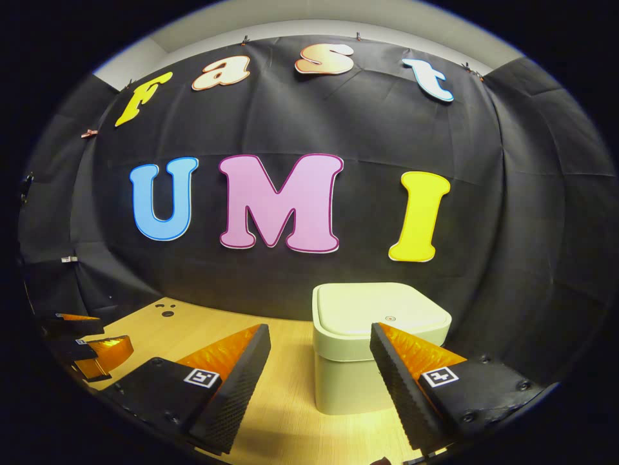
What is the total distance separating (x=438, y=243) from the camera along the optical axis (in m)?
0.557

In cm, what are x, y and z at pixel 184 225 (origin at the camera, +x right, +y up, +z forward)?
(-40.8, 2.9, 58.4)

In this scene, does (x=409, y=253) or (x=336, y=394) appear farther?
(x=409, y=253)

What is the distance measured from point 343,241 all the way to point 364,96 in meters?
0.516

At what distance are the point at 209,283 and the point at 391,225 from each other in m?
0.642

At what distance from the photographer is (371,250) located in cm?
57.9

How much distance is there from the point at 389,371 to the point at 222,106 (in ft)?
2.490

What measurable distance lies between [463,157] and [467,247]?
342 mm

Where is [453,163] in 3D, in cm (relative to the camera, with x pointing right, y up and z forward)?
(45.0, 25.6, 50.3)

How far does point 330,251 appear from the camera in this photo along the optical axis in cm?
58.7

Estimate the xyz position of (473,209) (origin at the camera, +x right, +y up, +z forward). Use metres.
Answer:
(0.541, 0.094, 0.524)

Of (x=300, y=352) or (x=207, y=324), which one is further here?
(x=207, y=324)

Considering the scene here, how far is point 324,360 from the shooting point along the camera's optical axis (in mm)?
223

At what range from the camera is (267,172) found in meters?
0.546

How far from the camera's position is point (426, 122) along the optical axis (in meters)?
0.487

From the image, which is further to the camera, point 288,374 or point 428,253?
point 428,253

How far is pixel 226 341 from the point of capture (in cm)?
10.5

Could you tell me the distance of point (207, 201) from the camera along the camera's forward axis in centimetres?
57.1

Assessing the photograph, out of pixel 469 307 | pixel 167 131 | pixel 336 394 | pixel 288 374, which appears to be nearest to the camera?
pixel 336 394

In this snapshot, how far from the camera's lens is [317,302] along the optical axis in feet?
1.043

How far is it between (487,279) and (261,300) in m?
0.839

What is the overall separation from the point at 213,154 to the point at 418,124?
0.633 meters

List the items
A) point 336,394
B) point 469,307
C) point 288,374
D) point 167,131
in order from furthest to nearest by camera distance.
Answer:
1. point 469,307
2. point 167,131
3. point 288,374
4. point 336,394
